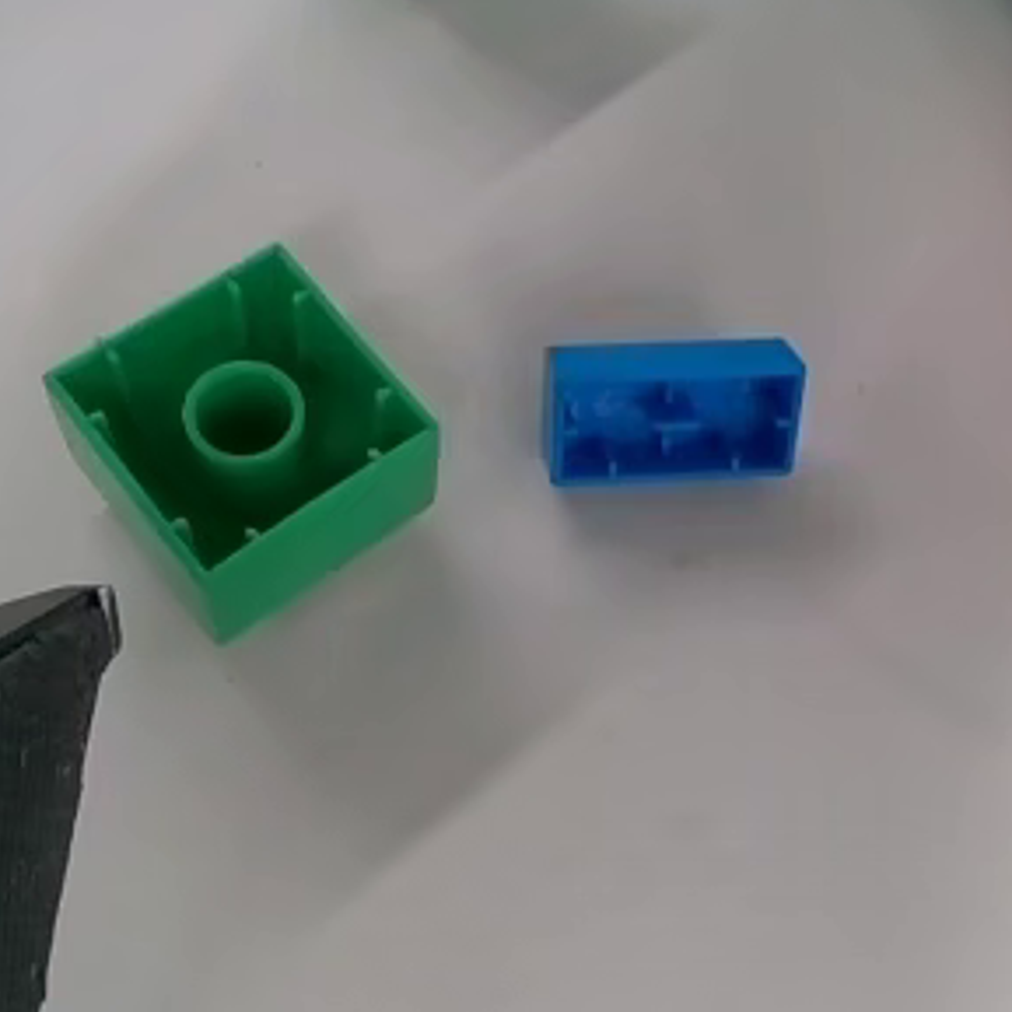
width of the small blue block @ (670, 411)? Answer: around 1.8 centimeters
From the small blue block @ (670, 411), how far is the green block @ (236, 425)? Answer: around 5.4 centimeters
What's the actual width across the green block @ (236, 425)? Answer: around 3.4 centimeters
